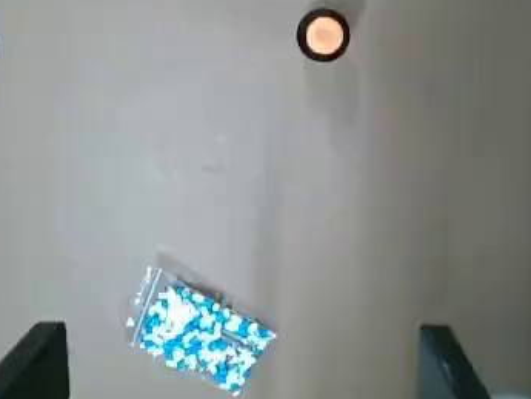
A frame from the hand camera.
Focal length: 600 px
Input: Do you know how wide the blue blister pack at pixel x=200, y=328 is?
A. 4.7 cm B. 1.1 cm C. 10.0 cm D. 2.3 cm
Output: C
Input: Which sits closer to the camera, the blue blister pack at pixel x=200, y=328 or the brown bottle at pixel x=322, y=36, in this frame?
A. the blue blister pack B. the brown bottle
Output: B
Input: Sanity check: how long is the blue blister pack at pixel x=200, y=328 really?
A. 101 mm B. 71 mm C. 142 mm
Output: C
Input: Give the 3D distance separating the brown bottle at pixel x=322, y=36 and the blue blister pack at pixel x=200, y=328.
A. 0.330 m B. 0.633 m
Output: A
